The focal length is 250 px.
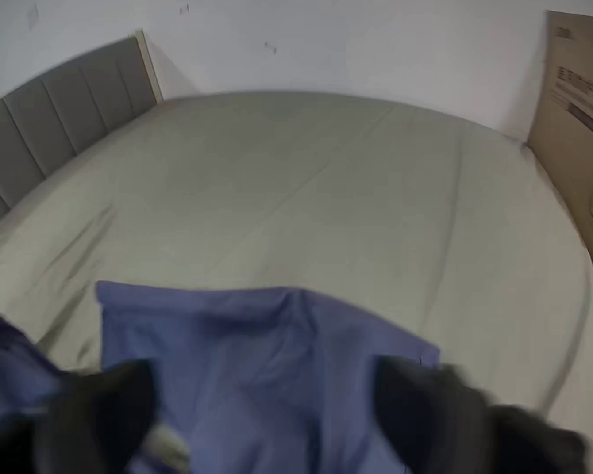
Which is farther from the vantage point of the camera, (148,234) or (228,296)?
(148,234)

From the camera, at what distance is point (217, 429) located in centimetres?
14.8

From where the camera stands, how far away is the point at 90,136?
674 mm

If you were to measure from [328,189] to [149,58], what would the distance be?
1108mm

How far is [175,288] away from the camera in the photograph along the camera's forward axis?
246 mm

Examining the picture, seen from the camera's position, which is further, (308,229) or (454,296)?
(308,229)

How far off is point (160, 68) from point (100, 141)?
47.4cm

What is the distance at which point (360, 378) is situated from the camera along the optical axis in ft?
0.60

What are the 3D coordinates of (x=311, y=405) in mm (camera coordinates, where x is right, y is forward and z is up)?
(16, 172, -133)

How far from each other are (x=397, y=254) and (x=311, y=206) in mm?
128

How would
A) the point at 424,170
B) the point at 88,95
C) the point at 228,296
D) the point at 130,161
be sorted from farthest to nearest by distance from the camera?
the point at 88,95 > the point at 130,161 > the point at 424,170 > the point at 228,296

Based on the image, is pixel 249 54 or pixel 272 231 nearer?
pixel 272 231

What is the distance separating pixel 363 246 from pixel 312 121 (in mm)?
396

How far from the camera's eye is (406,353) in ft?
0.64

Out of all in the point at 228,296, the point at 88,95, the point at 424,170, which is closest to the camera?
the point at 228,296

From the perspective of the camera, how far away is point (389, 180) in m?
0.38

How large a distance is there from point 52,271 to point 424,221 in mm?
552

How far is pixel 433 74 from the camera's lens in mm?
614

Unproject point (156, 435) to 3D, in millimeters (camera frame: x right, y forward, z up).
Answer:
(-111, 142, -166)

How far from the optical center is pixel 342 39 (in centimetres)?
63.8

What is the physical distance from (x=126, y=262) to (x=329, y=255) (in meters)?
0.25

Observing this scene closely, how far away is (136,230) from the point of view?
12.40 inches

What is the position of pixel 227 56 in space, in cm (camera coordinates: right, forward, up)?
(-23.6, 77.8, 69.5)
